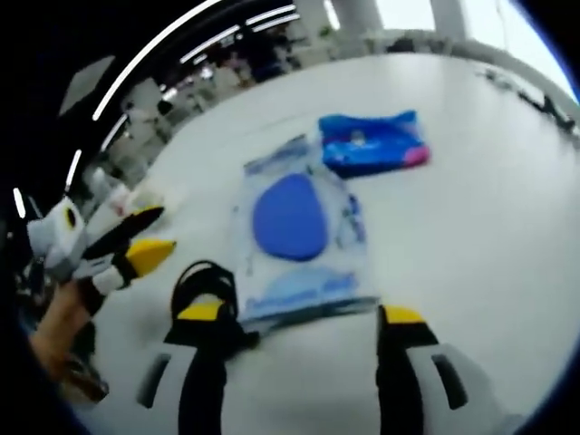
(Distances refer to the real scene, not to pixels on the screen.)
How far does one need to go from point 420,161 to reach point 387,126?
0.060 meters

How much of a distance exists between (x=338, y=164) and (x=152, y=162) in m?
3.137

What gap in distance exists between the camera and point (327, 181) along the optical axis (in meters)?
0.204

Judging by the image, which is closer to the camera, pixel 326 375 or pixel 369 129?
pixel 326 375

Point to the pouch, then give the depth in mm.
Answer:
(371, 141), 208 mm

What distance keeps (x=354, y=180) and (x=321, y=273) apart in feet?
0.358

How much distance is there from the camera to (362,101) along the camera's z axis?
0.310 meters

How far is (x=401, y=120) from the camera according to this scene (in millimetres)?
189

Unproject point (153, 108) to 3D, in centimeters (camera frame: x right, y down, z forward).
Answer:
(-247.2, -192.6, 216.0)

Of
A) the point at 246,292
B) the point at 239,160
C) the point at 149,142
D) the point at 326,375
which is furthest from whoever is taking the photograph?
the point at 149,142

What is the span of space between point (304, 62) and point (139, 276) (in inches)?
120.74

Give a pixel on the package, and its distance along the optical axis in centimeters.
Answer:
(294, 227), 17.7 centimeters

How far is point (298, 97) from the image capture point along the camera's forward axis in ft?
1.403

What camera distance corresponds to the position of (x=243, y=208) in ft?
0.729

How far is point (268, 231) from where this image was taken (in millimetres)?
184

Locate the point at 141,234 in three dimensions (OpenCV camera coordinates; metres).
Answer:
(-0.349, 0.029, 0.325)

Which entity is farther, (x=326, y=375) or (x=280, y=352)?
(x=280, y=352)

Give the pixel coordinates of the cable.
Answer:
(204, 283)

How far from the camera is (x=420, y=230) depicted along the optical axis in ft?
0.471

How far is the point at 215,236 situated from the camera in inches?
8.89
